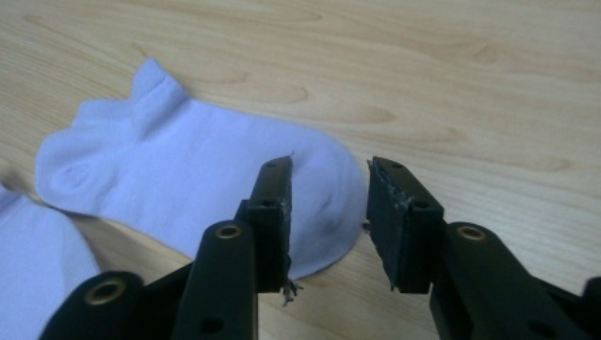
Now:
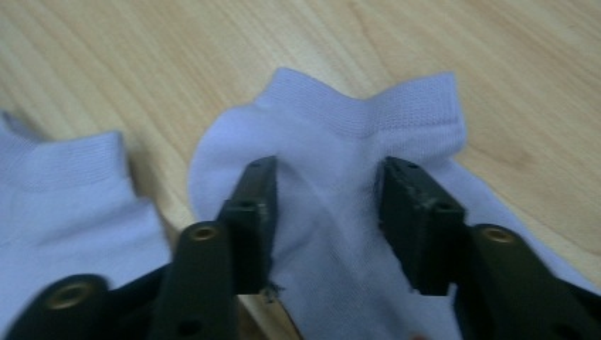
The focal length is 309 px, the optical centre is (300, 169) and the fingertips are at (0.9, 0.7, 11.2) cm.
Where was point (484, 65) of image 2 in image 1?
[215, 40]
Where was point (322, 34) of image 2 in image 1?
[119, 66]
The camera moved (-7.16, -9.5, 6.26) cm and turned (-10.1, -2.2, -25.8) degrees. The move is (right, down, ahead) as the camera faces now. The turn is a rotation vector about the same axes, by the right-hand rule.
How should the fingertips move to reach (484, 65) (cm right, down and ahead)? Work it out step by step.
Match in image 1: (215, 40)
Lens distortion: small
Corrected for the turn = (215, 40) rotated by (10.1, 2.2, 25.8) degrees = (303, -52)
Parallax in x = 303 - 484 = -181 px
Pixels from centre = 303 - 300 = 3 px
Depth = (focal length * move right - pixels from centre * move ahead) / parallax = (309 * (-7.16) - 3 * 6.26) / (-181) = (-2212.44 - 18.78) / (-181) = -2231.22 / (-181) = 12.3 cm
Right of the camera = (x - centre x) * depth / focal length = (484 - 300) * 12.3 / 309 = 7.3 cm
Down from the camera = (y - centre y) * depth / focal length = (65 - 169) * 12.3 / 309 = -4.1 cm
From the fingertips = (right, down, depth) - fingertips = (7.3, -4.1, 12.3) - (0.9, 0.7, 11.2) = (6.4, -4.8, 1.1) cm
Is that point where the fingertips would close? no
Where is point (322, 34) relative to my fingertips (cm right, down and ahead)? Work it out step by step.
Match in image 1: (119, 66)
Lens distortion: small
Corrected for the turn = (119, 66) rotated by (10.1, 2.2, 25.8) degrees = (197, -69)
Parallax in x = 197 - 322 = -125 px
Pixels from centre = 197 - 300 = -103 px
Depth = (focal length * move right - pixels from centre * move ahead) / parallax = (309 * (-7.16) - (-103) * 6.26) / (-125) = (-2212.44 - (-644.78)) / (-125) = -1567.66 / (-125) = 12.5 cm
Right of the camera = (x - centre x) * depth / focal length = (322 - 300) * 12.5 / 309 = 0.9 cm
Down from the camera = (y - centre y) * depth / focal length = (34 - 169) * 12.5 / 309 = -5.5 cm
From the fingertips = (right, down, depth) - fingertips = (0.9, -5.5, 12.5) - (0.9, 0.7, 11.2) = (0.0, -6.2, 1.3) cm
Is that point where the fingertips would close? no
